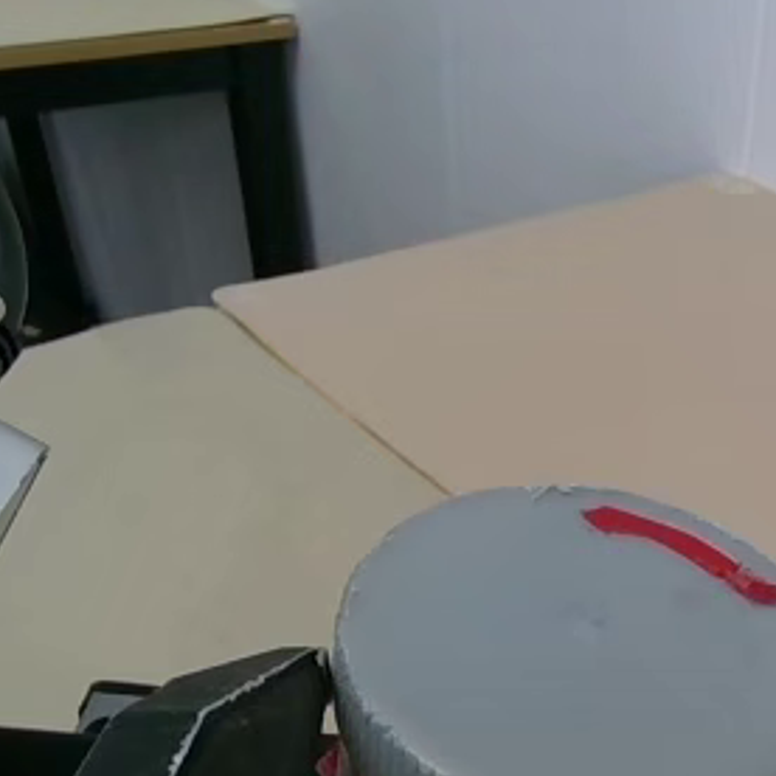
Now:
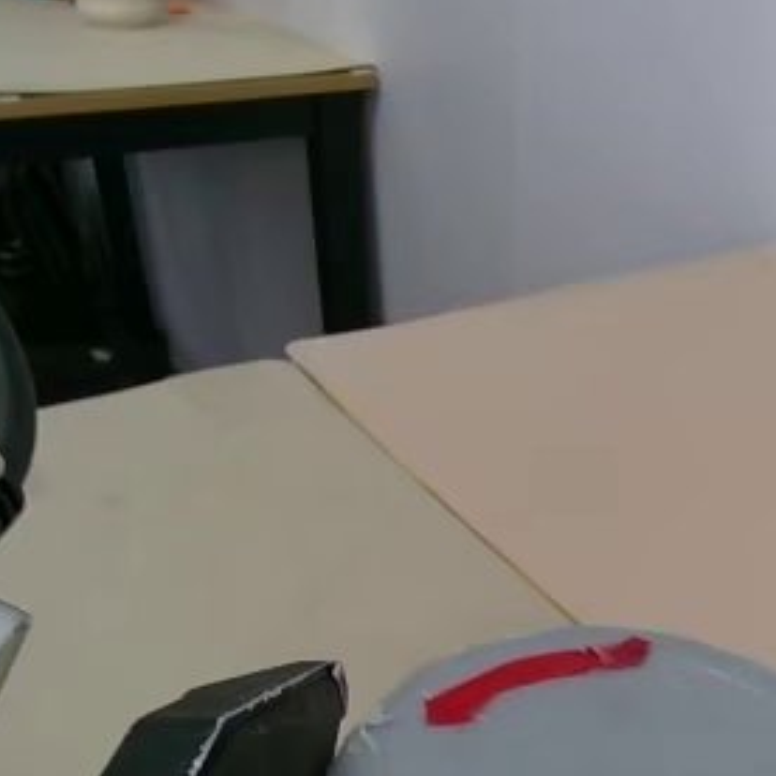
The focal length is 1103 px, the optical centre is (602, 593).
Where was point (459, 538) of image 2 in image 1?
[397, 473]
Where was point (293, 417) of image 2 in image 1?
[224, 363]
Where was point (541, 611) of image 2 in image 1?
hidden
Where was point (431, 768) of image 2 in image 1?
moved
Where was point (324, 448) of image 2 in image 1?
[257, 392]
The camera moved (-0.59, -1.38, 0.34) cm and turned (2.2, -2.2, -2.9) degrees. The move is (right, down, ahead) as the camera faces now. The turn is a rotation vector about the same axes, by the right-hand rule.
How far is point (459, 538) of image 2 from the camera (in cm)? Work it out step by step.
Match in image 1: (397, 473)
Lens distortion: small
Corrected for the turn = (397, 473) rotated by (-2.2, 2.2, 2.9) degrees = (446, 507)
Shift in y = 507 - 538 = -31 px
Pixels from centre = 507 - 593 = -86 px
Depth = (focal length · move down - pixels from centre · move ahead) / shift = (1103 · (-1.38) - (-86) · 0.34) / (-31) = (-1522.14 - (-29.24)) / (-31) = -1492.9 / (-31) = 48.2 cm
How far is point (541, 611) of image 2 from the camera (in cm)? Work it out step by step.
Match in image 1: hidden, so can't triangulate
Depth ≈ 44.2 cm
